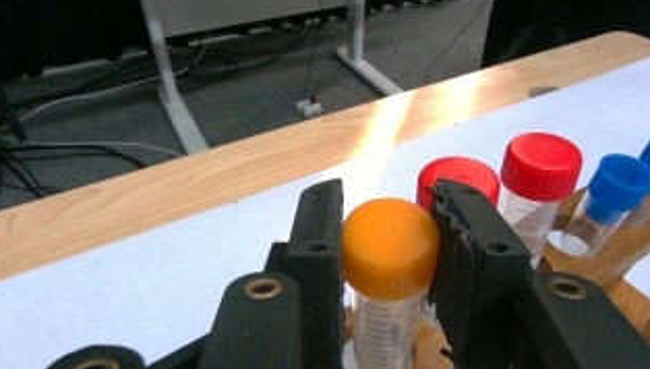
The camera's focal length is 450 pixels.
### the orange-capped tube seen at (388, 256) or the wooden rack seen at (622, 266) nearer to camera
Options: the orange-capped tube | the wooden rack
the orange-capped tube

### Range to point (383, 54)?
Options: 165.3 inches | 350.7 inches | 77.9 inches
77.9 inches

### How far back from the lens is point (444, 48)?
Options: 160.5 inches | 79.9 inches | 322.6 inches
79.9 inches

